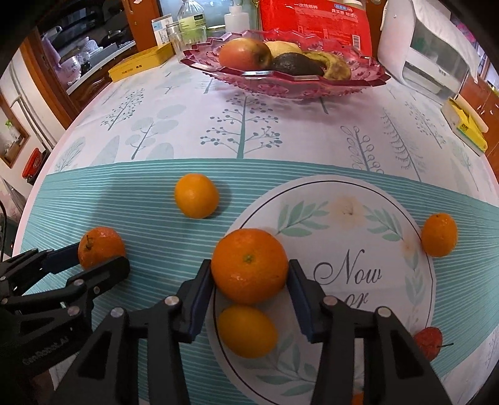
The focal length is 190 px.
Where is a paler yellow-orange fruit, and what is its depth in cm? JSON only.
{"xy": [196, 195], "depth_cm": 12.5}
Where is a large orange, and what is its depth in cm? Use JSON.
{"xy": [249, 265], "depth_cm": 9.7}
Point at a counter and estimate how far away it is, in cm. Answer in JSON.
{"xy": [281, 140], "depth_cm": 18.0}
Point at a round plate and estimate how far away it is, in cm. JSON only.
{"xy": [359, 199], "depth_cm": 14.8}
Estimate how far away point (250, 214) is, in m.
0.147
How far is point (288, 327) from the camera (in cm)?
11.0
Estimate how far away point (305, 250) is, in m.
0.133
